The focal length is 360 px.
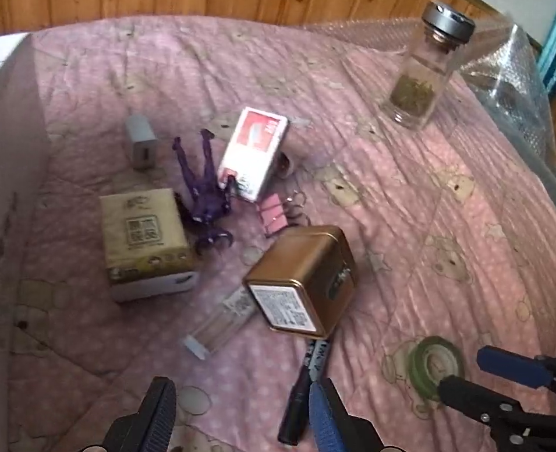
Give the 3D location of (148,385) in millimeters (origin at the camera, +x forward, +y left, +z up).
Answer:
(176, 72, -88)

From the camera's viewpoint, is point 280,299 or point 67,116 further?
point 67,116

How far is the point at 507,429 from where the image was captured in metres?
0.129

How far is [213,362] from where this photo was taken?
19.6 centimetres

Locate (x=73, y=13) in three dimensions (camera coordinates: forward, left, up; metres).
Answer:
(0.469, 0.327, 0.388)

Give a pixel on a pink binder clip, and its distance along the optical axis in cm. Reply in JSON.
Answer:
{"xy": [276, 214], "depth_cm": 27.3}

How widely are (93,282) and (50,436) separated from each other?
102 mm

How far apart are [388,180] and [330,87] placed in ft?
0.620

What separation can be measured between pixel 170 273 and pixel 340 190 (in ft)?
0.600

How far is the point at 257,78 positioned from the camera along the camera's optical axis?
44.0 cm

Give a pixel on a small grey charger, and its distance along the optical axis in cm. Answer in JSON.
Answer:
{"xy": [142, 141], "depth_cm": 26.9}

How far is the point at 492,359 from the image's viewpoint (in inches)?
8.00

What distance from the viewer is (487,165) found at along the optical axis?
1.594ft

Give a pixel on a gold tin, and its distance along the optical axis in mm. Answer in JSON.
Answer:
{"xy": [303, 281], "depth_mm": 185}

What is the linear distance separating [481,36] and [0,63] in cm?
90.5

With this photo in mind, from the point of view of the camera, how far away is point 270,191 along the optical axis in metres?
0.302

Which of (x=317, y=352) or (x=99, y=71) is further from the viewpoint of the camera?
(x=99, y=71)

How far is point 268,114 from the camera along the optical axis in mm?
272

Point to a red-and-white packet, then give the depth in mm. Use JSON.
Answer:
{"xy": [253, 152], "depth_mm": 274}

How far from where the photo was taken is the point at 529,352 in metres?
0.248

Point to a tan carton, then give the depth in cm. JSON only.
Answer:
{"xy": [148, 243], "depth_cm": 21.0}

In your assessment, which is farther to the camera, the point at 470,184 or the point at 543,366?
the point at 470,184
